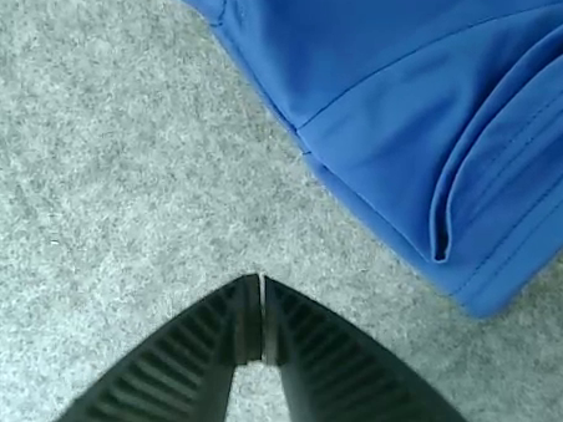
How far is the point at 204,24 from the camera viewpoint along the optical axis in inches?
8.24

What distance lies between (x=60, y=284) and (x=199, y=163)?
0.268 ft

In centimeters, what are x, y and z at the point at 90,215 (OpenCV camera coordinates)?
(-7.9, 0.2, 23.4)

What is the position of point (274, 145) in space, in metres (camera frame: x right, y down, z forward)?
(-0.003, -0.026, 0.221)

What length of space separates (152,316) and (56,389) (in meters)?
0.060

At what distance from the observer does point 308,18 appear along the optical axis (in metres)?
0.202

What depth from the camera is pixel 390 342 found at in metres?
0.236

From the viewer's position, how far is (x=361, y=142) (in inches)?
8.22

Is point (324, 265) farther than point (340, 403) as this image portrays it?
Yes

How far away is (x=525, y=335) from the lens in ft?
0.752

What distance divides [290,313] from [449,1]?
0.452 feet

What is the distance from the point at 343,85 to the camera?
207 mm

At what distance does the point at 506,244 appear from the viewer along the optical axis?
215mm

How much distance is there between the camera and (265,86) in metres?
0.210

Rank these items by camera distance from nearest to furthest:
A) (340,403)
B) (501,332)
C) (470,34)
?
(340,403) < (470,34) < (501,332)

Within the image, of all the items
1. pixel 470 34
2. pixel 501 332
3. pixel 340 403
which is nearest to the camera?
pixel 340 403

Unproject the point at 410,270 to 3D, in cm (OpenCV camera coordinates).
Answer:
(5.3, 2.4, 22.9)

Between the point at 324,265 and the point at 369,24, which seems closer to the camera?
the point at 369,24

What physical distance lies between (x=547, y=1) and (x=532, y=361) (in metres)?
0.140

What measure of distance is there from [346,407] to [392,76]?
142 millimetres

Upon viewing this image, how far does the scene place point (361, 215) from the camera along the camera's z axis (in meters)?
0.220

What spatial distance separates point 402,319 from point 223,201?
8.9 cm
